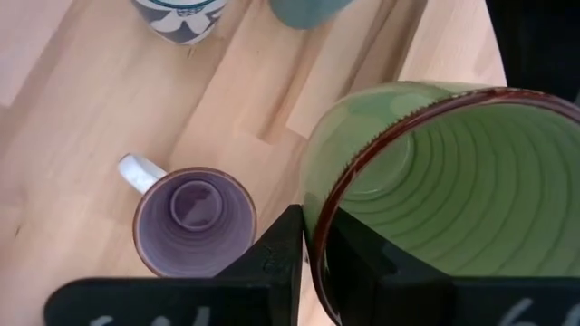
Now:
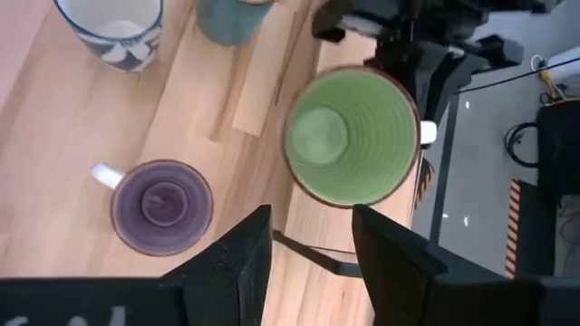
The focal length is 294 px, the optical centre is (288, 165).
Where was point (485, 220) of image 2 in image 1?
hidden
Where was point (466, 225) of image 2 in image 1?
hidden
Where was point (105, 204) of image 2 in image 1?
[131, 195]
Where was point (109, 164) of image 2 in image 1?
[141, 150]
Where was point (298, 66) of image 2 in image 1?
[374, 64]
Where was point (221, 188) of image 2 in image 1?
[262, 197]
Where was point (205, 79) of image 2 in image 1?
[264, 65]
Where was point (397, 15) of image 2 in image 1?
moved
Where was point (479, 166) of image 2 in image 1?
hidden
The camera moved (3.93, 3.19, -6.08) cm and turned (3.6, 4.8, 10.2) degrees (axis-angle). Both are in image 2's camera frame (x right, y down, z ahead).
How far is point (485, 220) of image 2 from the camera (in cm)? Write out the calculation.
In image 1: hidden, so can't triangulate
Depth ≈ 177.6 cm
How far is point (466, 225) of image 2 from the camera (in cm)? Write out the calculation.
In image 1: hidden, so can't triangulate
Depth ≈ 171.0 cm
